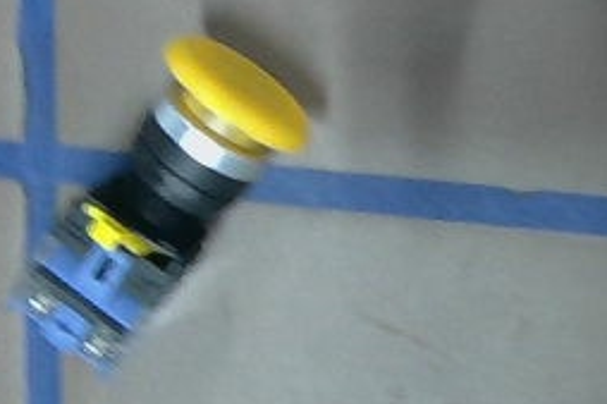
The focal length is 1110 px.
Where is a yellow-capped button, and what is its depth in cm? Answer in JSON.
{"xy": [223, 82], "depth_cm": 24.6}
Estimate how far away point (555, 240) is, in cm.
27.2
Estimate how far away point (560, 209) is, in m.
0.271
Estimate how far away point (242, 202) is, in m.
0.279
